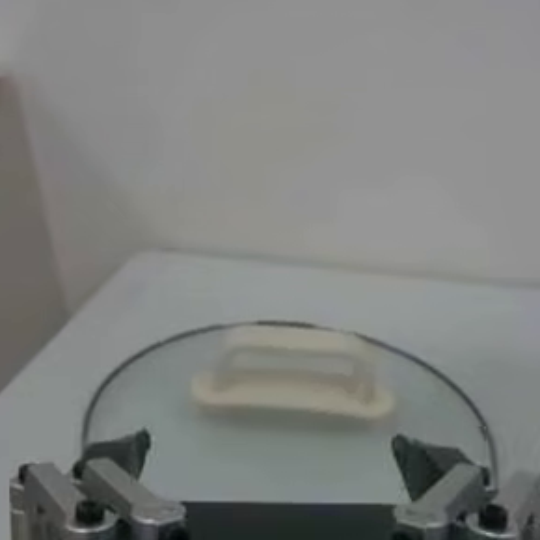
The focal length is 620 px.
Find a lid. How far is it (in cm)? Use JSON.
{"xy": [233, 455], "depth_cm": 40.6}
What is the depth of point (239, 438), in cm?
42.0
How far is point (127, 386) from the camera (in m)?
0.470
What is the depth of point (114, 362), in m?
0.503
